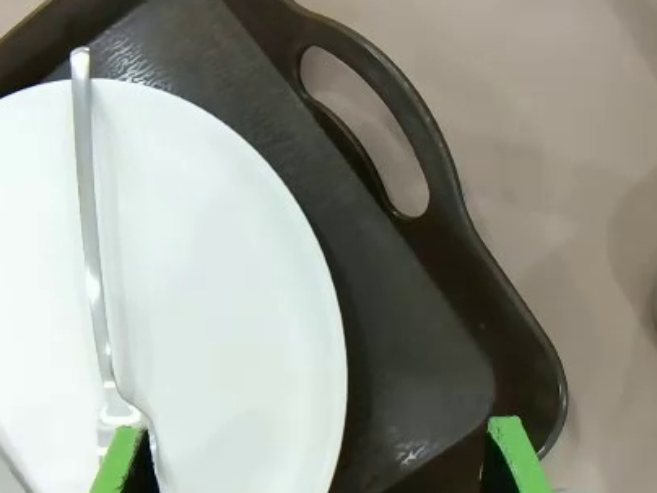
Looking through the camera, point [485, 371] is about 226 millimeters away.
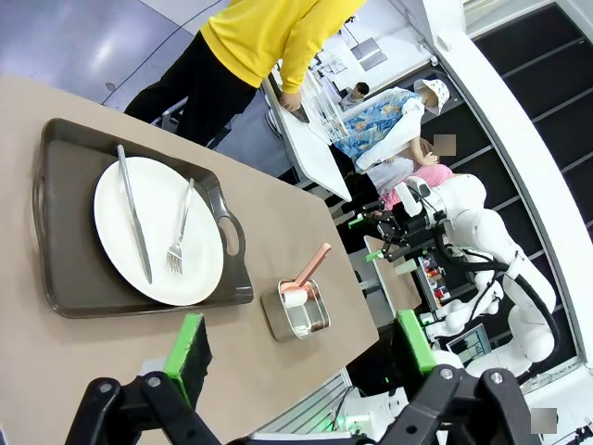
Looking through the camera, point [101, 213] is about 404 millimeters away.
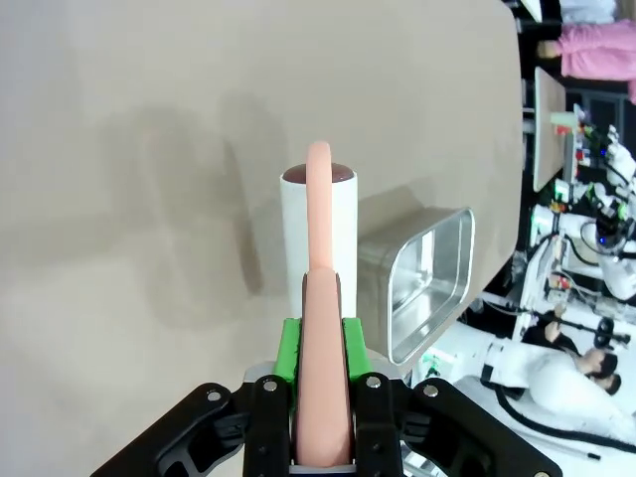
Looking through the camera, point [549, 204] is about 1758 millimeters away.
